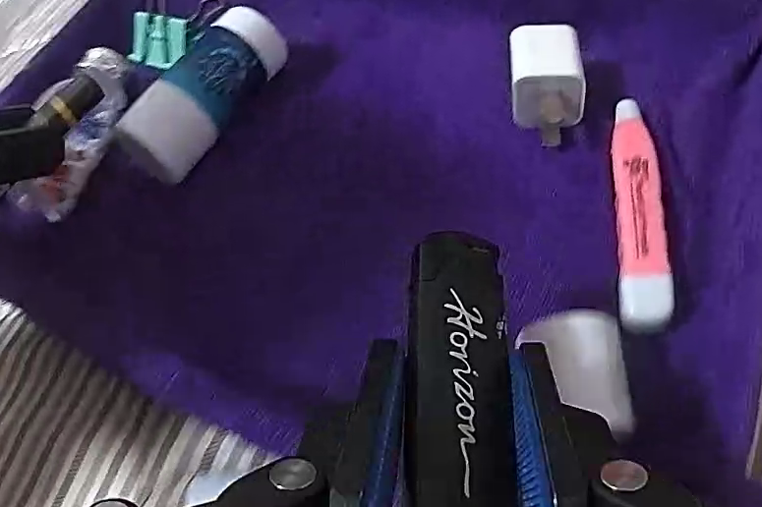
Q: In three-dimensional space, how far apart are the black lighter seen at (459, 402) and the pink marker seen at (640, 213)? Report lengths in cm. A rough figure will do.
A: Approximately 10 cm
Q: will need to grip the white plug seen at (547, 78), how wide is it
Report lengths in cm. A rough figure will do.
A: Approximately 3 cm
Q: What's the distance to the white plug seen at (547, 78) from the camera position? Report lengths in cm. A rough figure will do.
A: Approximately 21 cm
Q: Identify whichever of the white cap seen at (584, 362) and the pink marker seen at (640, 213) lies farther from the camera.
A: The pink marker
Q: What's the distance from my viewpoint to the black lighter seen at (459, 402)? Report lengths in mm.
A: Approximately 107 mm
